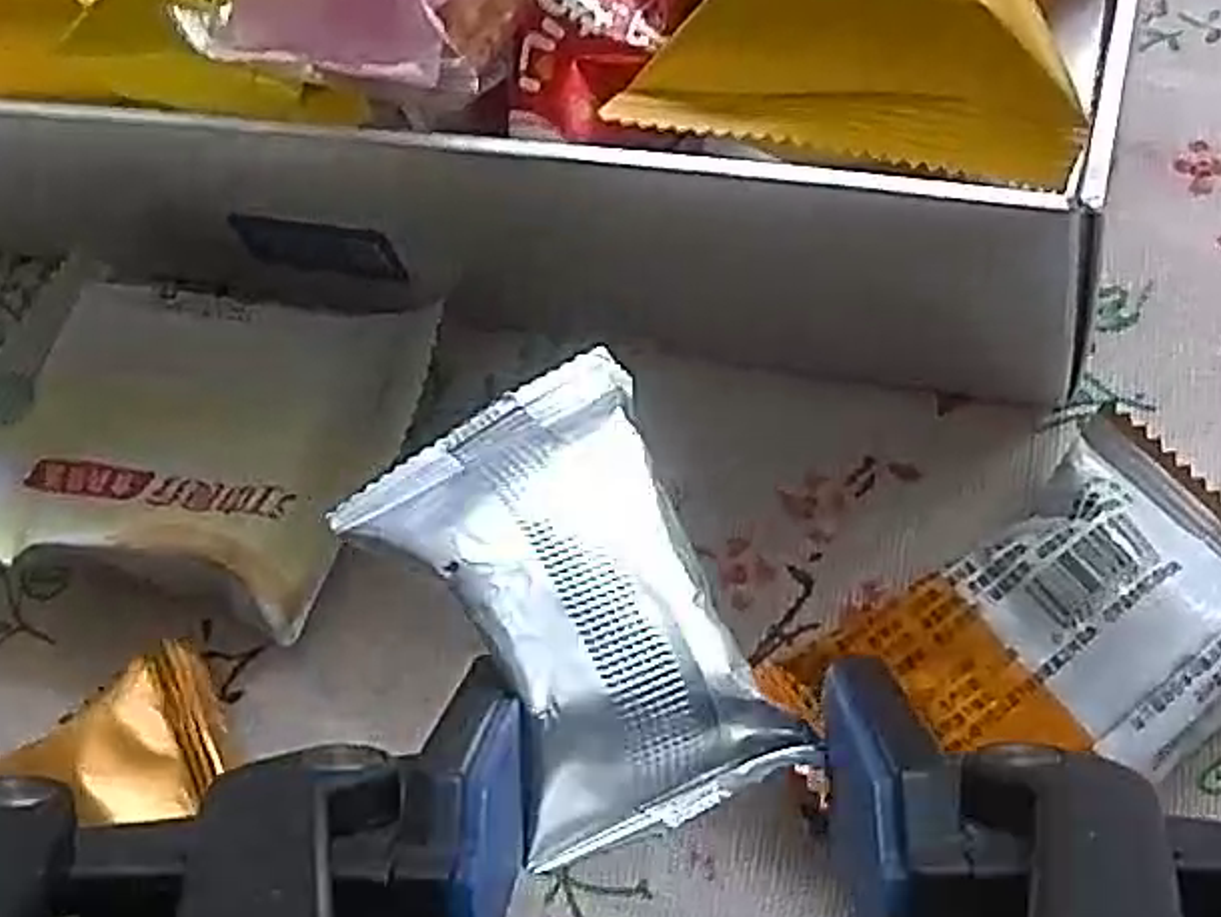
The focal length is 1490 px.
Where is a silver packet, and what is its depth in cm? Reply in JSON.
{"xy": [591, 601], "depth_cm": 13.6}
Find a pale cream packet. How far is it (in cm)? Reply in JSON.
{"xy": [179, 449], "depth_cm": 23.6}
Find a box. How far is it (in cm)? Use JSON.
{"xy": [487, 223], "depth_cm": 22.7}
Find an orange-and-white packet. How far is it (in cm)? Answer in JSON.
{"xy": [1067, 613], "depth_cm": 19.4}
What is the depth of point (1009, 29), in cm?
21.0
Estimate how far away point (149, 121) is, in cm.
23.4
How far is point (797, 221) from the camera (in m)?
0.21
